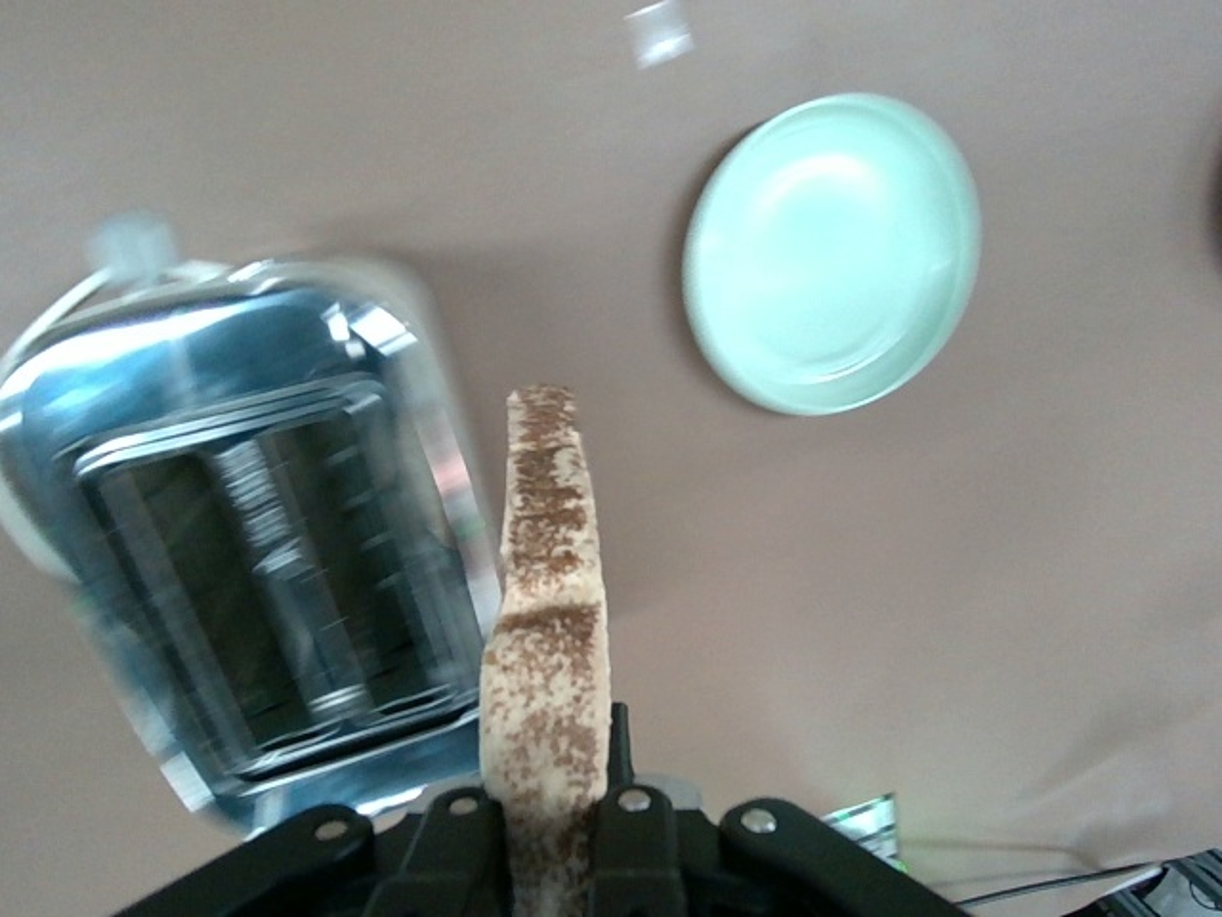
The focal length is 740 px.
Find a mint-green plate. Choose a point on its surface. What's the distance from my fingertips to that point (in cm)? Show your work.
Where the fingertips would meet: pixel (570, 746), depth: about 16.4 cm
Mint-green plate: pixel (833, 253), depth: about 49.1 cm
Forward = object depth - fingertip depth = 49.1 - 16.4 = 32.7 cm
Right of the fingertips: about 15.4 cm
Down from the fingertips: about -20.4 cm
Total distance = sqrt(forward^2 + right^2 + down^2) = sqrt(32.7^2 + 15.4^2 + (-20.4)^2) = 41.5 cm
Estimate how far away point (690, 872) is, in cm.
10.7
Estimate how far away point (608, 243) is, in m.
0.463
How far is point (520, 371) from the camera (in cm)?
47.5
